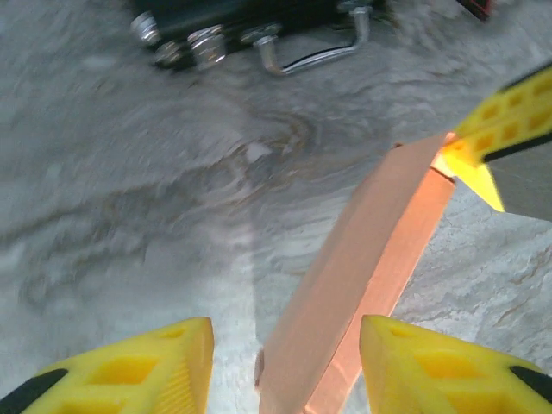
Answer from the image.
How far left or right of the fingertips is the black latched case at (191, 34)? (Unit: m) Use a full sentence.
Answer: The lateral move that lines the hand up with the black latched case is 0.077 meters left.
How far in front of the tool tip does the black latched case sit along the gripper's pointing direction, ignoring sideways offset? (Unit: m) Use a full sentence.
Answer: Along the gripper's pointing direction, the black latched case lies ahead of the fingertips by 0.240 meters.
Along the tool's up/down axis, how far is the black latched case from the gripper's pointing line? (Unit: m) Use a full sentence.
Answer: The TCP, moving up or down in the tool frame to center on the black latched case, needs to go 0.081 meters up.
